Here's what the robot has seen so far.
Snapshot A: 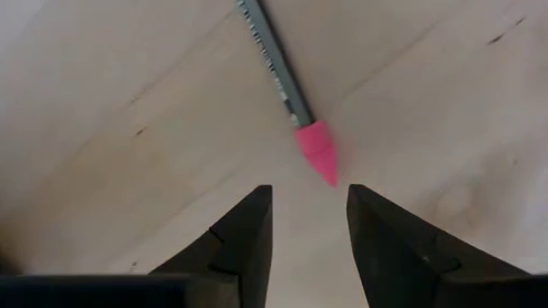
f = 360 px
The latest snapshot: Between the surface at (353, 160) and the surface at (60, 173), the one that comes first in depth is the surface at (353, 160).
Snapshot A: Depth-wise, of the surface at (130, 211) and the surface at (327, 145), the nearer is the surface at (327, 145).
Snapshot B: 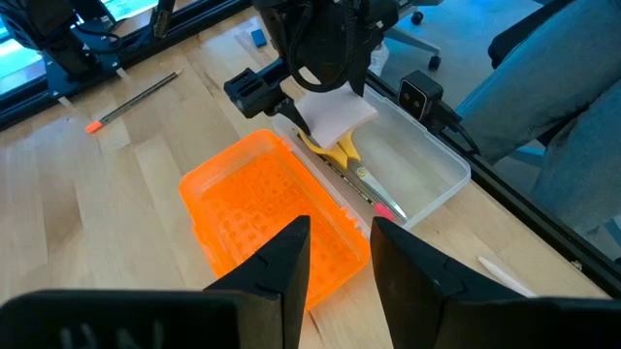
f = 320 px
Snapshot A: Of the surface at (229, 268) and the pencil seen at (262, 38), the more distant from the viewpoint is the pencil seen at (262, 38).
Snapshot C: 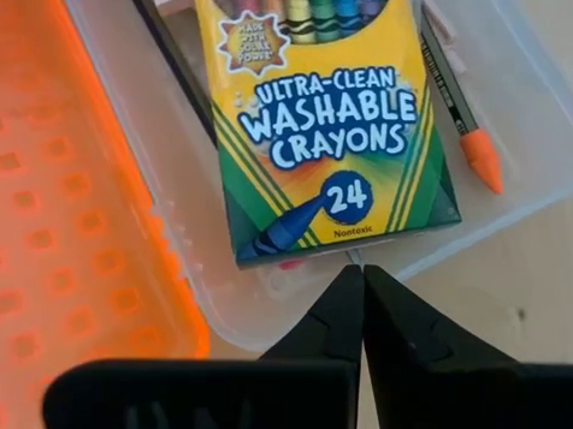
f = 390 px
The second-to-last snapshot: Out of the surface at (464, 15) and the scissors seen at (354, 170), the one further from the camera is the surface at (464, 15).
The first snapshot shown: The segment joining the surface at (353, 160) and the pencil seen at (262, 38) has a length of 5.8 cm.
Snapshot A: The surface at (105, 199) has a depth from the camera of 16.4 cm.
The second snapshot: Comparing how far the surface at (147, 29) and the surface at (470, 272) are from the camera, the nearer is the surface at (470, 272).
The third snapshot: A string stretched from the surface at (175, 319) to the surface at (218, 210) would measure 4.4 cm.
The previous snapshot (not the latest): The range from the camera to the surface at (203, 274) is 34.8 cm.
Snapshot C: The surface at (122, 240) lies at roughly 15.8 cm from the camera.
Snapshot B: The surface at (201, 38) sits 60.1 cm from the camera.
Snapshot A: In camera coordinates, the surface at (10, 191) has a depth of 17.0 cm.
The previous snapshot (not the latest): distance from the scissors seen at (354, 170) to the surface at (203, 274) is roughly 21.2 cm
